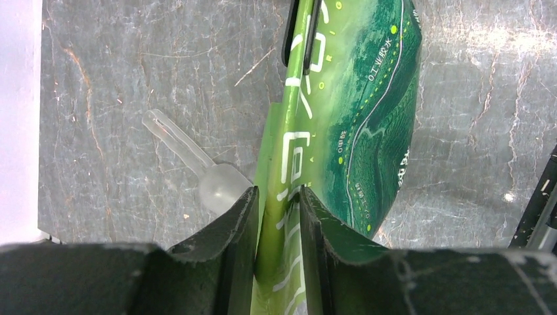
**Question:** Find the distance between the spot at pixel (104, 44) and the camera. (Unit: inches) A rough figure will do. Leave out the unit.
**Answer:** 16

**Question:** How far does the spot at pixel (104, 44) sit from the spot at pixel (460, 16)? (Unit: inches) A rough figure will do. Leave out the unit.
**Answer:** 18

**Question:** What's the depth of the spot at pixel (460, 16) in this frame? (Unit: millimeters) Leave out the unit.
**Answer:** 266

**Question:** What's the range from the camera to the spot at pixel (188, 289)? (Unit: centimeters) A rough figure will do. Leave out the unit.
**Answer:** 4

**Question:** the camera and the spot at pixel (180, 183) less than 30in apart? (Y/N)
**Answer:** Y

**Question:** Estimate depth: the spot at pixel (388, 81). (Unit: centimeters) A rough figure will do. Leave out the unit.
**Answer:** 19

